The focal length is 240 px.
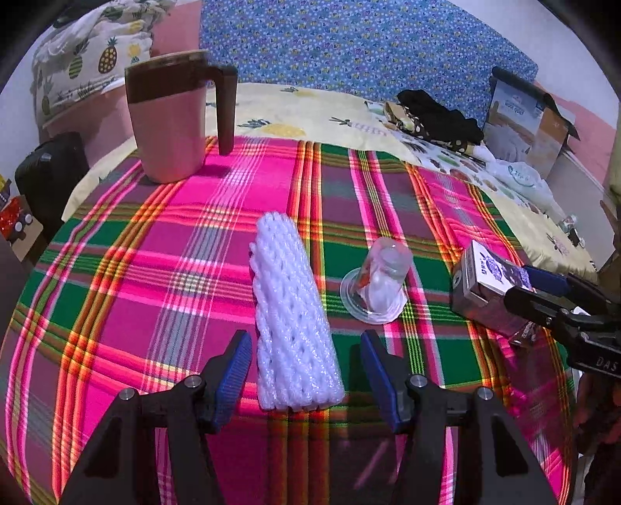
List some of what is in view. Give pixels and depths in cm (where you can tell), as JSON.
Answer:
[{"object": "plaid cloth", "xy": [163, 272], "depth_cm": 13.9}, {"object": "pink mug", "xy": [171, 117], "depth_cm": 15.1}, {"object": "yellow pineapple-print bedsheet", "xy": [311, 113], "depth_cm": 68.0}, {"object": "clear plastic cup", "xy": [375, 286]}, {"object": "white foam net sleeve", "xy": [289, 323]}]

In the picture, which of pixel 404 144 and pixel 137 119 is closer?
pixel 137 119

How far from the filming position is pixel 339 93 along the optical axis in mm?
932

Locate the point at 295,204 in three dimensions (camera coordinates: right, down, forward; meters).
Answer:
(-0.011, -0.059, 0.202)

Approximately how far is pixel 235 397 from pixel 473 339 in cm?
16.2

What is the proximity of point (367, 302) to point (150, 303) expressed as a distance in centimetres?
13.3

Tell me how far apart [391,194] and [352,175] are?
0.05m

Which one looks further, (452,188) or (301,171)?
(452,188)

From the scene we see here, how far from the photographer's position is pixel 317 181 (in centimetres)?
23.3

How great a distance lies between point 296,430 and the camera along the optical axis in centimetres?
9.7

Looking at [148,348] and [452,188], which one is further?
[452,188]

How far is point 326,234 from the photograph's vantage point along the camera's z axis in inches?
7.24

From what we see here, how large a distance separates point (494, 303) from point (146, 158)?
0.33m

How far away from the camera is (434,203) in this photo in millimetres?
241

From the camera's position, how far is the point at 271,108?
668 mm

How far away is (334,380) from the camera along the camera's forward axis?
0.305 ft

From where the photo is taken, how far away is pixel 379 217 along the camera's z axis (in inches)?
8.23

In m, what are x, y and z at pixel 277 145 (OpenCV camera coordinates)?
(-0.039, -0.162, 0.273)
